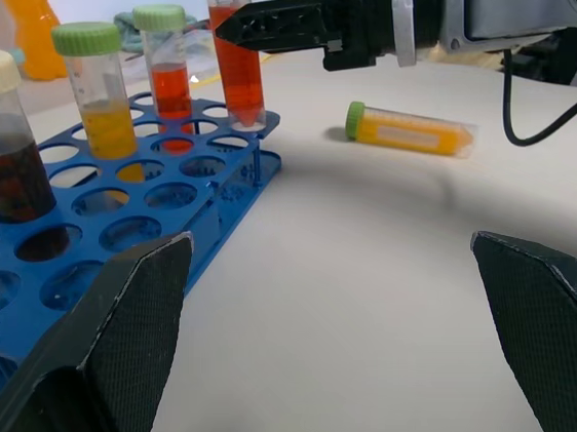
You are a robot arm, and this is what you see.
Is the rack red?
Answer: No, it's blue.
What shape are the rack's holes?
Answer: The rack's holes are round.
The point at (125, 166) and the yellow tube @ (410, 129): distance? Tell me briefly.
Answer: roughly 25.0 cm
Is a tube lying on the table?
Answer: Yes, a tube is lying on its side on the table.
